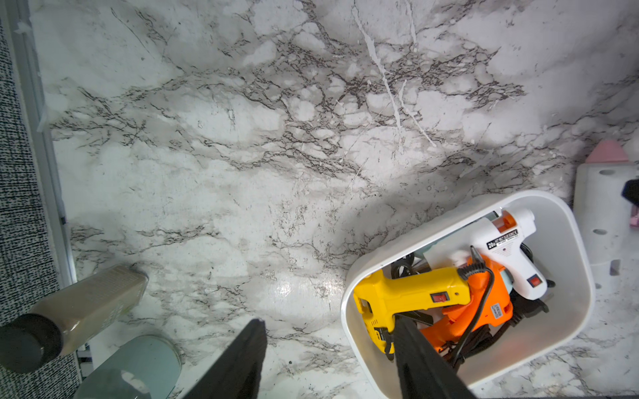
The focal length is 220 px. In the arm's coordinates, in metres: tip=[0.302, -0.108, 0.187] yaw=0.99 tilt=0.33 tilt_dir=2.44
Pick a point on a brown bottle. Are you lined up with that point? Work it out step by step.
Brown bottle: pixel (87, 303)
Where the gripper would land: (321, 225)
Offset right in the picture ≈ -0.225 m
Offset up in the picture ≈ -0.055 m
Picture right, in the arm's axes = (cos(yaw), sin(yaw)) = (cos(0.99), sin(0.99)) = (0.549, 0.836)
Picture up, in the arm's axes = (-sin(yaw), cos(yaw)) = (-0.836, 0.549)
Move = offset right × picture right + offset up × picture up = -0.225 × (0.549, 0.836) + (-0.055) × (-0.836, 0.549) = (-0.078, -0.218) m
Target = tip + move = (0.302, -0.108) + (-0.078, -0.218) = (0.224, -0.326) m
Distance to move = √((-0.078)² + (-0.218)²) = 0.232 m
Lined up (within 0.02 m)? 0.232 ≥ 0.02, so no
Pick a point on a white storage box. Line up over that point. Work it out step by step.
White storage box: pixel (343, 308)
Where the gripper would land: (321, 225)
Offset right in the picture ≈ 0.021 m
Offset up in the picture ≈ -0.064 m
Picture right, in the arm's axes = (cos(yaw), sin(yaw)) = (cos(0.99), sin(0.99)) = (0.549, 0.836)
Picture up, in the arm's axes = (-sin(yaw), cos(yaw)) = (-0.836, 0.549)
Move = offset right × picture right + offset up × picture up = 0.021 × (0.549, 0.836) + (-0.064) × (-0.836, 0.549) = (0.065, -0.018) m
Target = tip + move = (0.302, -0.108) + (0.065, -0.018) = (0.367, -0.126) m
Distance to move = √(0.065² + (-0.018)²) = 0.067 m
Lined up already (within 0.02 m)? 0.067 ≥ 0.02, so no
